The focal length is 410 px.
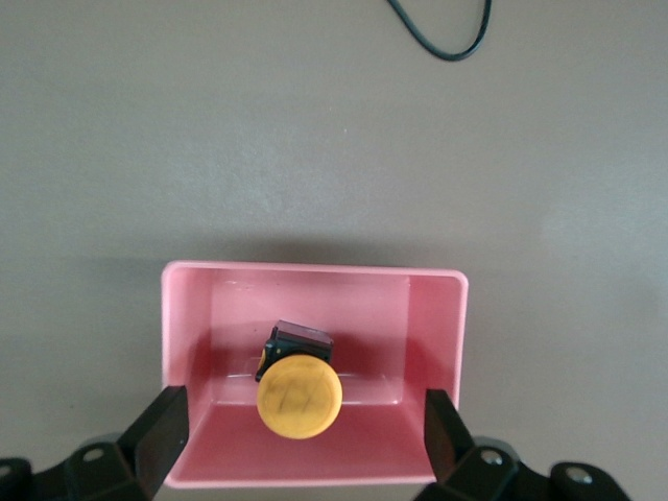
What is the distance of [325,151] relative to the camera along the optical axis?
0.254 meters

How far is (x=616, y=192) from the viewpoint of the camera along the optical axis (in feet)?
0.914

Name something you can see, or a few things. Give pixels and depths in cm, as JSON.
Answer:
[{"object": "yellow button", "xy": [300, 397], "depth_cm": 18.1}, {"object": "pink bin", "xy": [438, 313], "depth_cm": 22.3}]

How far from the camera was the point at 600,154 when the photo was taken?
0.275 metres

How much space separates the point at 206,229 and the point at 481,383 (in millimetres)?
211

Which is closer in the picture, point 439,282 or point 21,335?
point 439,282

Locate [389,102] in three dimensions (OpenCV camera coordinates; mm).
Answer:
(34, -95, 256)

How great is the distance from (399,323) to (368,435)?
7.2 cm

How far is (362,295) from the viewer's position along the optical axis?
262mm

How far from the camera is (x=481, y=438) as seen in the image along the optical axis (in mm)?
279

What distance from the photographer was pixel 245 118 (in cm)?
24.7

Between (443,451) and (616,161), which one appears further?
(616,161)

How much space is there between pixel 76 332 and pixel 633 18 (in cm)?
41.4

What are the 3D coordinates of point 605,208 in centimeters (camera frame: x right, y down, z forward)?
(18.7, -3.1, 27.9)

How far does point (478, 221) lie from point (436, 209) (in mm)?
30

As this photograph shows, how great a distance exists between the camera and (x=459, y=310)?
20.1cm

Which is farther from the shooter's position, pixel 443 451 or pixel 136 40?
pixel 136 40

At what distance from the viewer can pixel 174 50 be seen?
239 millimetres
